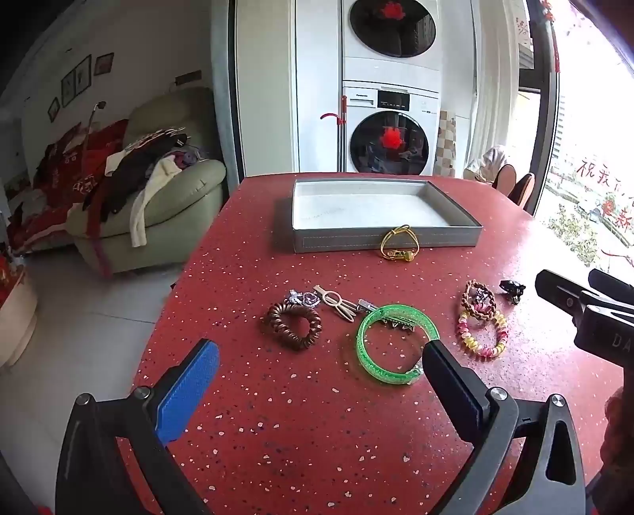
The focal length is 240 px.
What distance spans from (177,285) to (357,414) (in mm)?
257

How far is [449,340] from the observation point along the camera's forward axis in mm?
206

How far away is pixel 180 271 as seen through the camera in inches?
45.45

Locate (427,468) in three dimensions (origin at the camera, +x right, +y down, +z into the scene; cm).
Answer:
(7.7, 14.0, 11.8)

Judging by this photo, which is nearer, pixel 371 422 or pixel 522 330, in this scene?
pixel 371 422

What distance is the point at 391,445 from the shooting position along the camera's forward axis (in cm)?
13.7

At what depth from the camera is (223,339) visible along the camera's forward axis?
0.217 meters

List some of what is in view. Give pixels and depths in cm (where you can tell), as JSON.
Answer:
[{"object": "braided bracelet", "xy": [480, 303]}, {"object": "beige clip", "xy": [337, 303], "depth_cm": 24.5}, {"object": "green sofa", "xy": [159, 206], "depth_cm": 85.2}, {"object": "empty grey tray", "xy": [337, 239], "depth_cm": 31.0}, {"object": "green bangle", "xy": [396, 343]}, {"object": "red speckled table", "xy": [317, 436], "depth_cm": 14.7}]

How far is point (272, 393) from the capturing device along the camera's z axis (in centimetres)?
17.5

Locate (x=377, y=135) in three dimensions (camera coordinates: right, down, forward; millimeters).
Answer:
(339, -794, 1251)

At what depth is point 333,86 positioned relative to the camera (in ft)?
3.608

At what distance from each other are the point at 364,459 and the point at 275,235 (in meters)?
0.314

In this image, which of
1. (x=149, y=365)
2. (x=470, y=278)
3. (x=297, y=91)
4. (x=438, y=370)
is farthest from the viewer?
(x=297, y=91)

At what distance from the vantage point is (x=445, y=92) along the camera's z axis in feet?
3.766

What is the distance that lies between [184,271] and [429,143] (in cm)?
151.3

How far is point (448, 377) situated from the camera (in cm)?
8.0

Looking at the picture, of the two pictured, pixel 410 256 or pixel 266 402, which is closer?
pixel 266 402

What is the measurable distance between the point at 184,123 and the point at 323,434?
1.678 m
